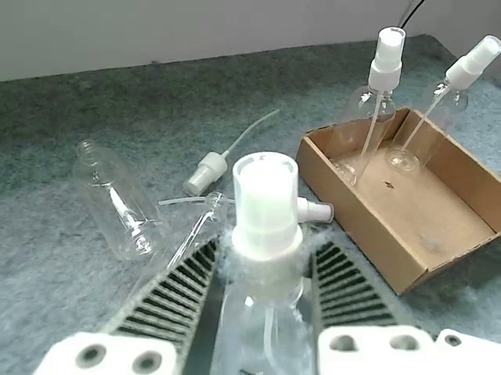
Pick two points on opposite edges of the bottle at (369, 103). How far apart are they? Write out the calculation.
Actual span ≈ 4.0 cm
Endpoints: (352, 95), (395, 115)
Span in pixels = √((395 - 352)² + (115 - 95)²) = 47 px
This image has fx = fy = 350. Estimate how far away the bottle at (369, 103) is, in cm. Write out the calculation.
Depth = focal length × actual span / span in pixels = 350 × 4.0 / 47 = 29.8 cm
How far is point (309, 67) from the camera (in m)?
0.509
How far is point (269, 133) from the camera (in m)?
0.394
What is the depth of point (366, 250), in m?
0.302
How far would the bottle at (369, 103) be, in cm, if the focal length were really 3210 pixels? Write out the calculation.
Depth = focal length × actual span / span in pixels = 3210 × 4.0 / 47 = 273.2 cm
